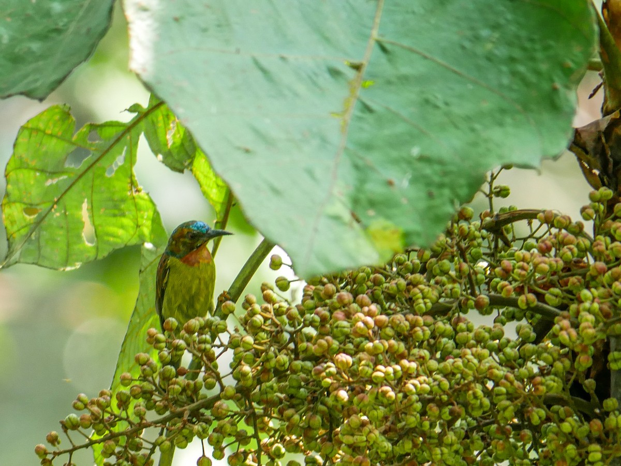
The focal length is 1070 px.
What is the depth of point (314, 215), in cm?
28.1
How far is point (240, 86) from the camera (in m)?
0.293
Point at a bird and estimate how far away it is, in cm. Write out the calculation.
Pixel: (186, 273)
Edge pixels: (162, 331), (197, 220)
Apparent span = sqrt((197 - 162)^2 + (331 - 220)^2) = 116 px
True span: about 6.4 cm
Depth = focal length * true span / apparent span = 1070 * 6.4 / 116 = 59.0 cm
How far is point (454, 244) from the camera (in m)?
0.344
